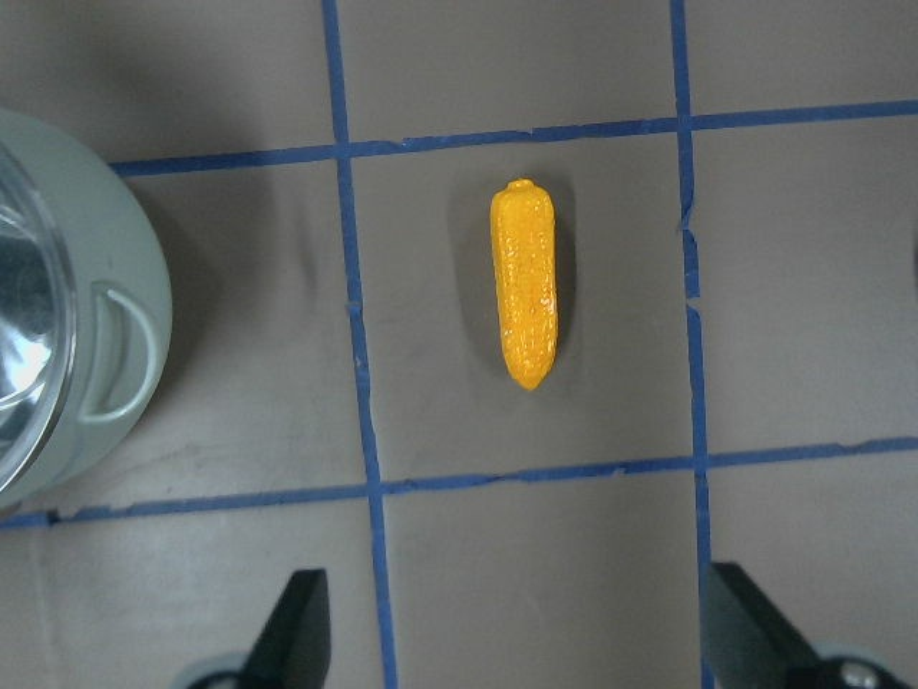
Depth-wise, along the approach, the corn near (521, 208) lies in front of the fingers by 27.8 cm.
In the plane at right angles to the fingers, the tool must move to align with the corn by 2.5 cm right and 12.0 cm up.
